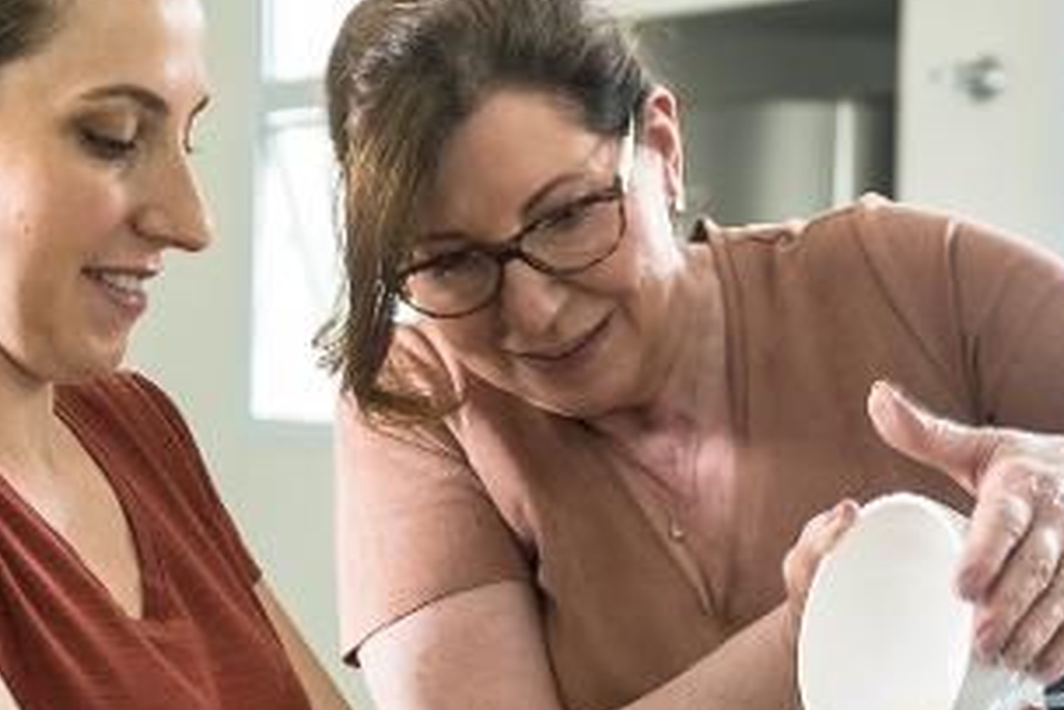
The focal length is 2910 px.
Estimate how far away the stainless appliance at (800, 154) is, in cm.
478.9
